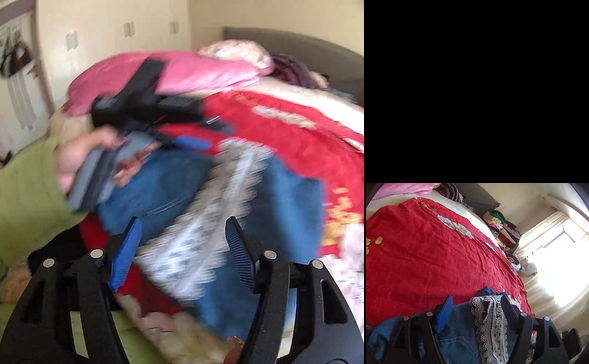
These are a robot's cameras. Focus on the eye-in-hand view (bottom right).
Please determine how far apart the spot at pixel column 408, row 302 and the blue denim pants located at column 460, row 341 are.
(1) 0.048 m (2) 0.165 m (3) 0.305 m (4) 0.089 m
(4)
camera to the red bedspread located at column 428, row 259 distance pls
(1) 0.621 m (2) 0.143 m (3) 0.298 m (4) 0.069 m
(2)
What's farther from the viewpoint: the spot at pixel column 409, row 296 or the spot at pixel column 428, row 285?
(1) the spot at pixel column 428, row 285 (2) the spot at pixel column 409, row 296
(1)
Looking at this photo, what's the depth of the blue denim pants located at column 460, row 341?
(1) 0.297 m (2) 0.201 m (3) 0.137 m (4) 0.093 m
(4)
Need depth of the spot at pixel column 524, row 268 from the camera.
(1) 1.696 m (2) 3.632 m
(1)
